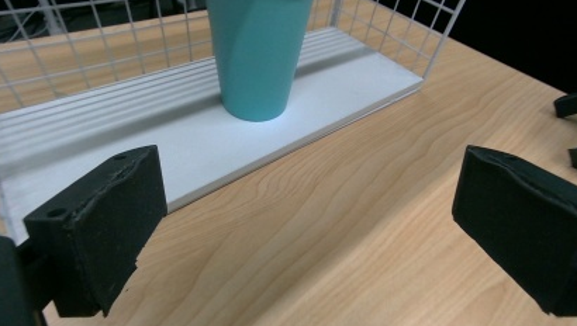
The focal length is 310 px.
Prompt: Does the spot at <501, 145> appear deeper in the image than the spot at <117, 144>? (yes/no)
Response: Yes

Prompt: How far away from the viewer does the spot at <325, 47> sit in cm? Round it. Number only.
Response: 38

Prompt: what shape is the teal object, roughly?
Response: round and tapered, narrower at the bottom

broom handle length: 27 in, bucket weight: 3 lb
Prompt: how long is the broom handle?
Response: the broom handle is 27 in long.

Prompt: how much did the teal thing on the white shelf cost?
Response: i can't tell its price from the photo.

Prompt: Along the viewing direction, how far away is the spot at <315, 76> in cm? Round it. Number only.
Response: 33

Prompt: Check whether the distance from the camera to the teal cup at <258, 52> is below 12 cm. (yes/no)
Response: No

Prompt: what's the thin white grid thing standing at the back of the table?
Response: it looks like a wire rack or the side of a wire basket.

